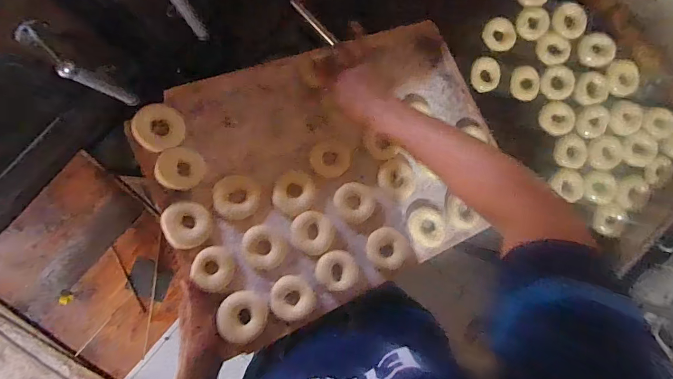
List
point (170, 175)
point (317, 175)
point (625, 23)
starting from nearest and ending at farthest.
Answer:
1. point (170, 175)
2. point (317, 175)
3. point (625, 23)

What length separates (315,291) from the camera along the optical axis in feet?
1.98

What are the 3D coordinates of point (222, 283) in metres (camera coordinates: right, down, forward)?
(-0.171, 0.141, 0.566)

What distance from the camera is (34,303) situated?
890 millimetres

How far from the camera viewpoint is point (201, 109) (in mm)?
619

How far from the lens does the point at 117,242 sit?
91.6cm

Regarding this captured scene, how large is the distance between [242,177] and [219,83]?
164 mm

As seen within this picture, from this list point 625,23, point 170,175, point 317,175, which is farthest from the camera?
point 625,23

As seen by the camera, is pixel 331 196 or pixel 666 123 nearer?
pixel 331 196

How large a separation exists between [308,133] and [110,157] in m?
0.58

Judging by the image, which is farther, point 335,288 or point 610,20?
point 610,20

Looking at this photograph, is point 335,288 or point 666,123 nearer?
point 335,288

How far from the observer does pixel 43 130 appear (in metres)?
0.72

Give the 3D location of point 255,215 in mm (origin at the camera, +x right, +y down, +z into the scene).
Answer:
(-129, 41, 601)

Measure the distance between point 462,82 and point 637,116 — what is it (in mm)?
434

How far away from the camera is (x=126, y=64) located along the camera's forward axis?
2.606ft

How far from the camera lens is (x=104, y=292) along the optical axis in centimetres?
91.4

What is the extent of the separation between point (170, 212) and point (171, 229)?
0.081 ft

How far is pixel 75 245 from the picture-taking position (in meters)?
0.91

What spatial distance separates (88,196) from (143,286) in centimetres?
25.6

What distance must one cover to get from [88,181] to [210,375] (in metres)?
0.64

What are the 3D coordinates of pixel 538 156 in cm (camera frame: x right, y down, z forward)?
(44.9, -7.4, 83.8)

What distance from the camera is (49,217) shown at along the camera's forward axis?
0.89 meters
